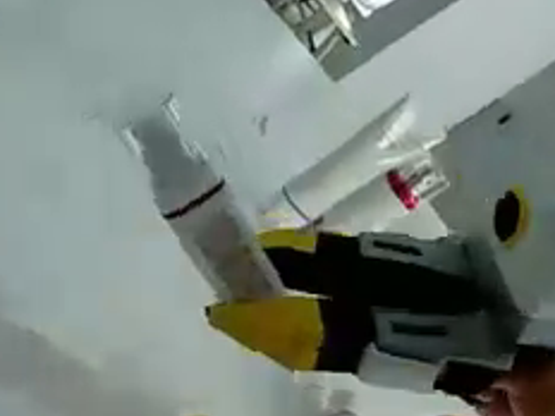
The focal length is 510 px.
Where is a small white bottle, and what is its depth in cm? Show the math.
Pixel: (216, 233)
Endpoints: (142, 119), (259, 297)
Size in the image = sqrt((259 - 142)^2 + (297 - 119)^2) = 213 px
Actual size: about 8.6 cm
Depth = focal length * actual size / size in the image = 510 * 8.6 / 213 = 20.6 cm
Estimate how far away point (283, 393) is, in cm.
34.5
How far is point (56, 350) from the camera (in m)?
0.21
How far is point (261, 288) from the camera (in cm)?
20.7
